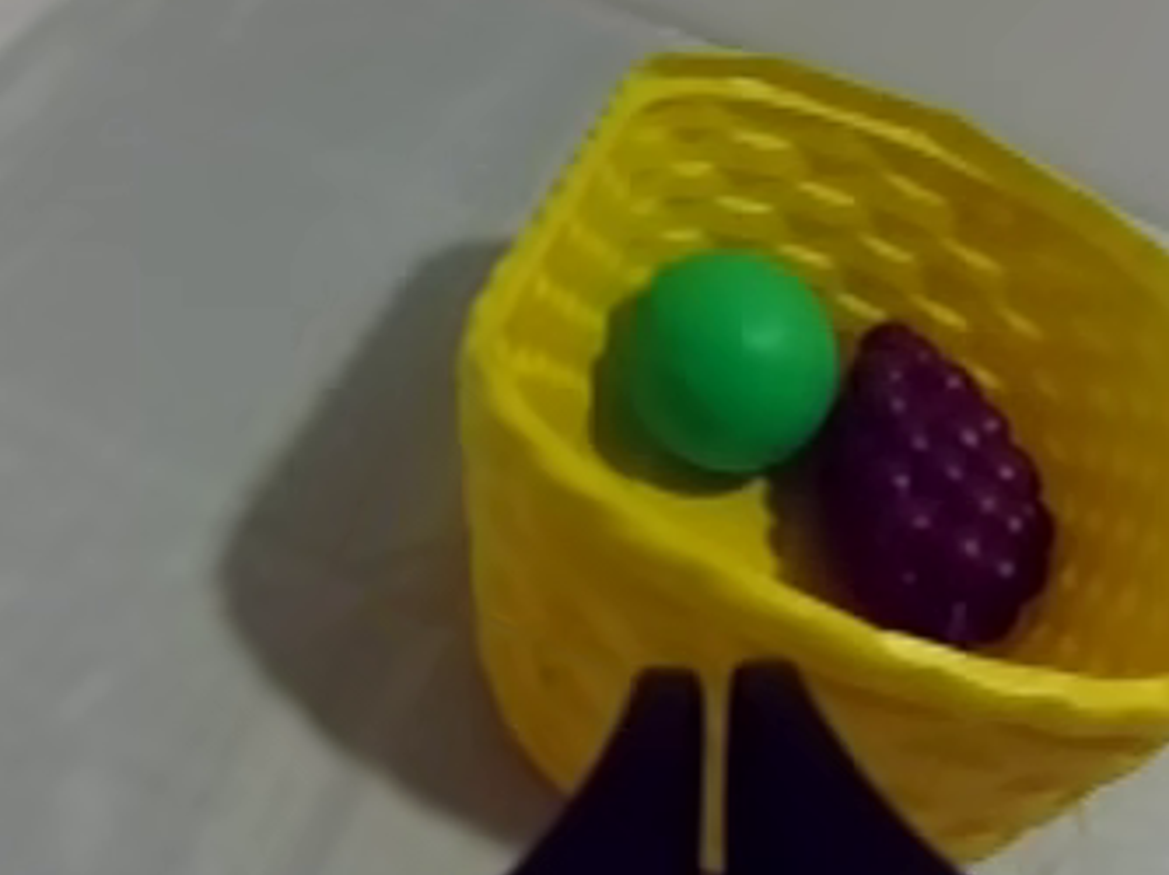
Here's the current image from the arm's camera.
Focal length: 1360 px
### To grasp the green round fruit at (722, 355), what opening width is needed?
around 0.068 m

